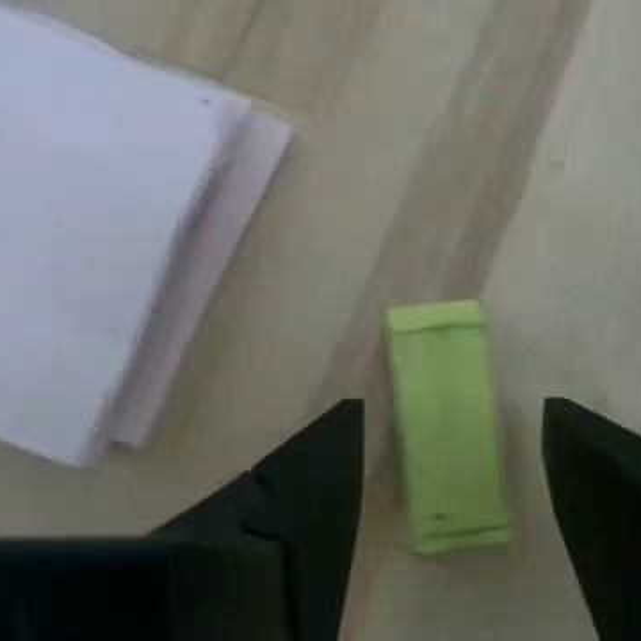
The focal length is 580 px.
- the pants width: not visible
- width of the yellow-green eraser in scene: 21 mm
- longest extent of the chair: not visible
